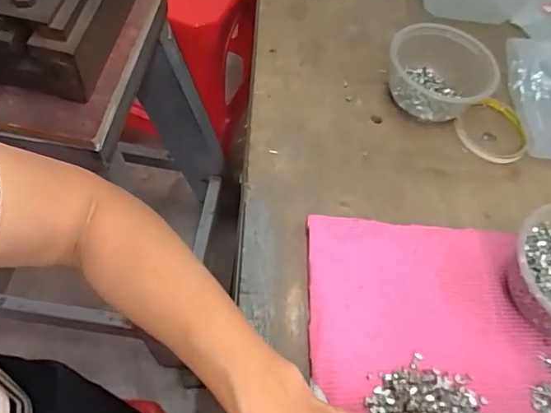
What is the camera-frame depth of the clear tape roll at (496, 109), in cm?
53.9
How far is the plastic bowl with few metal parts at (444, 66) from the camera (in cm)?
53.4
